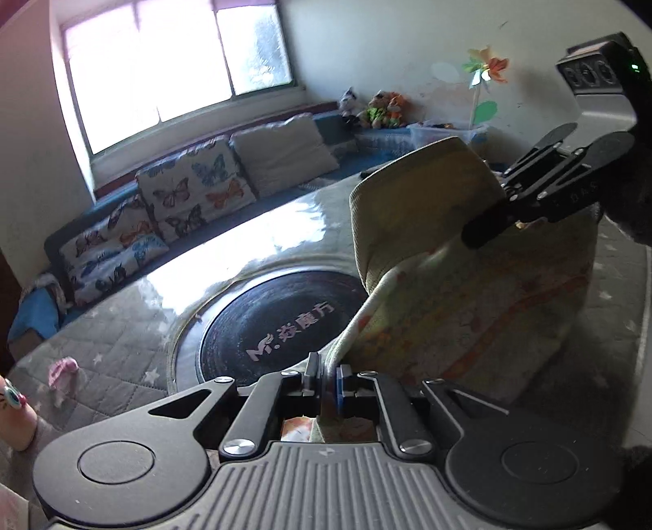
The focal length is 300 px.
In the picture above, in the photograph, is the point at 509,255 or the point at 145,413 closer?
the point at 145,413

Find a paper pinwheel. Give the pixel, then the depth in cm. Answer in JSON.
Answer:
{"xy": [487, 67], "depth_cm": 111.1}

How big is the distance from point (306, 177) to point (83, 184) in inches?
58.44

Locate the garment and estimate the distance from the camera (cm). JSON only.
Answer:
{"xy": [469, 302], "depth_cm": 19.0}

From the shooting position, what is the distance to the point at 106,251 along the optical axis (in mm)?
1333

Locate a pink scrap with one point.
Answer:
(62, 369)

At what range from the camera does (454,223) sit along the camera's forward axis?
190mm

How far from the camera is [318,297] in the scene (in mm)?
386

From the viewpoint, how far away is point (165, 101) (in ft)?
6.514

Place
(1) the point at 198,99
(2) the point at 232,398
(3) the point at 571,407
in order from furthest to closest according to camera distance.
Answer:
1. (1) the point at 198,99
2. (3) the point at 571,407
3. (2) the point at 232,398

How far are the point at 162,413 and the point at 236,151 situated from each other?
1.935 m

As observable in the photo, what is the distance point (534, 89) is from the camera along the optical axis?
108.0 cm

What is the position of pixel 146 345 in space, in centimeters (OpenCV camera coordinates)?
(-25.4, 8.2, 36.4)

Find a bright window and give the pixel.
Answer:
(175, 65)

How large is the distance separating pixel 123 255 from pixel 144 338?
1.283m

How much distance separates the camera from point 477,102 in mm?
1260

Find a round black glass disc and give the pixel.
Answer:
(281, 318)

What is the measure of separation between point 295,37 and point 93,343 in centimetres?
310.7

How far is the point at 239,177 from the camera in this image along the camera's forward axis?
1.728 metres

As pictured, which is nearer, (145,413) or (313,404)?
(145,413)

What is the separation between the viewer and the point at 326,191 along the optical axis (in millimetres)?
687

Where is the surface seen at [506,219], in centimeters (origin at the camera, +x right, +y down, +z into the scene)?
(12.3, -4.6, 17.9)

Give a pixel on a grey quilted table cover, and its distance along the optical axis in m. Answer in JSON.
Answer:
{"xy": [122, 359], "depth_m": 0.348}
